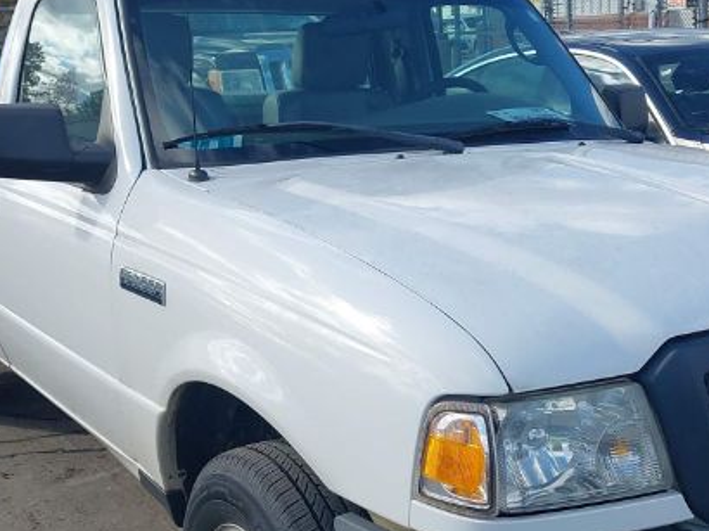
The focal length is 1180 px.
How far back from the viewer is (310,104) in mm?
3604

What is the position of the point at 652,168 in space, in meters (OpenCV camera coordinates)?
(0.84, -0.27, 3.31)

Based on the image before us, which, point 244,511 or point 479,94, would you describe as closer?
point 244,511

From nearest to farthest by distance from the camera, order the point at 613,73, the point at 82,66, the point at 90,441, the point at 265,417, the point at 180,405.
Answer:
the point at 265,417 → the point at 180,405 → the point at 82,66 → the point at 90,441 → the point at 613,73

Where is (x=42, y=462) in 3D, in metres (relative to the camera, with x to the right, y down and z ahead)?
(-1.34, 0.85, 5.18)

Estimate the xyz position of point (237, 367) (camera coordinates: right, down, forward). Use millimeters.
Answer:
(-263, 232, 2699)

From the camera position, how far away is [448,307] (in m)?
2.26

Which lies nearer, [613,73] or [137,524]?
[137,524]

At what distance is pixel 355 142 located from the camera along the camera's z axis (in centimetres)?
353

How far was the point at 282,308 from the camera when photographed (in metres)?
2.55

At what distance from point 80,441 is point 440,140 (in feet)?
8.77

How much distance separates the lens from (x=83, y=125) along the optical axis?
3.86m

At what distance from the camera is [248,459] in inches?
105

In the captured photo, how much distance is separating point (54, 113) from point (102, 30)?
0.55m

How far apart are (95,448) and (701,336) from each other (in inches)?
144

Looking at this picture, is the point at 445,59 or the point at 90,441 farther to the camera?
the point at 90,441

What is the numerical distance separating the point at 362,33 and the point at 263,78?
43cm

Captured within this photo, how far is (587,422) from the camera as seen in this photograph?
7.10ft

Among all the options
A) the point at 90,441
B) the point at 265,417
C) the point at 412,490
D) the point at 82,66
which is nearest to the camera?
the point at 412,490

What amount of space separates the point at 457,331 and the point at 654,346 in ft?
1.22

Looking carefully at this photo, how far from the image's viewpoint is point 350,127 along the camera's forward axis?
353cm

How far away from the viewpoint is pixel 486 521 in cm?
211

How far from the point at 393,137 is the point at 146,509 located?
6.42 feet
